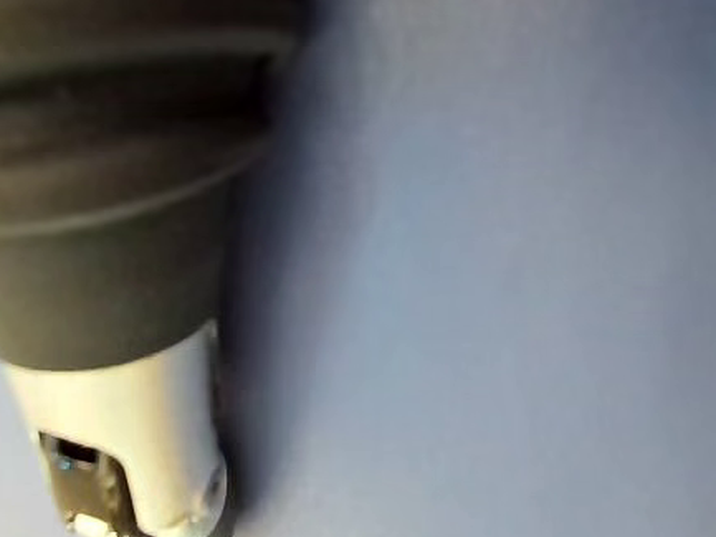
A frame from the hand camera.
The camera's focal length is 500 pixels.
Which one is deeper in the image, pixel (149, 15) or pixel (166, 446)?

Pixel (166, 446).

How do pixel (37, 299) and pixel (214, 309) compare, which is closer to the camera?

Pixel (37, 299).

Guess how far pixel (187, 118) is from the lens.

Approx. 7.0 cm.

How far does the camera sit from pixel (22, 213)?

Approx. 6.5 cm.

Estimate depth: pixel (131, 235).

Approx. 7.4 cm.

